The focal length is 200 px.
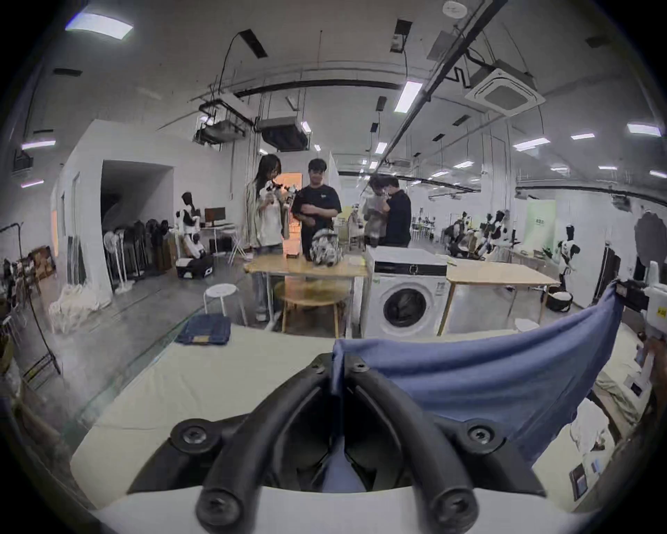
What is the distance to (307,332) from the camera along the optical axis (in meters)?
1.926

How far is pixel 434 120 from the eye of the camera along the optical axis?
5715 mm

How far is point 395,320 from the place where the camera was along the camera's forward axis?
1.498 metres

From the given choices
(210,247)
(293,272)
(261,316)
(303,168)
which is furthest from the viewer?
(303,168)

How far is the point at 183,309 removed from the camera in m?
2.127

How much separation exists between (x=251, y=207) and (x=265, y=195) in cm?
17.7

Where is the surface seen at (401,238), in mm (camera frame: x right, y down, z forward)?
(744, -318, 2071)

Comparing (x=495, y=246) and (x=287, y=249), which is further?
(x=495, y=246)

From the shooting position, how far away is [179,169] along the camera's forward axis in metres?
3.366

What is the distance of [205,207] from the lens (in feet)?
14.732

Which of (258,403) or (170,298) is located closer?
(258,403)

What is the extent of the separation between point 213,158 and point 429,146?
876.0 centimetres

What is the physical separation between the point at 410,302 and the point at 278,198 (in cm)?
154.8

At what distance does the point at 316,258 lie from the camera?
1.600 metres

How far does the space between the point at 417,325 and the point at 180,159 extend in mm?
5627

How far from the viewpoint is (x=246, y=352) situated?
771 millimetres

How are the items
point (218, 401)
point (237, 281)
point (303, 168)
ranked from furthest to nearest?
1. point (303, 168)
2. point (237, 281)
3. point (218, 401)

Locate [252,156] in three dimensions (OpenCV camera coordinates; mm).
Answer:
(-2521, -3447, 5214)

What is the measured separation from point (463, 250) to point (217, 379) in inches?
268.62

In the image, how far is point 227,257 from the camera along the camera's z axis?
453.6cm

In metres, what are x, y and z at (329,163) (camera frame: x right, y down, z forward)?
(-0.128, -3.385, 5.869)

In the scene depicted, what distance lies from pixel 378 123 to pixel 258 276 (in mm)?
8406

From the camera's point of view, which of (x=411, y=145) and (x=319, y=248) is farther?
(x=411, y=145)
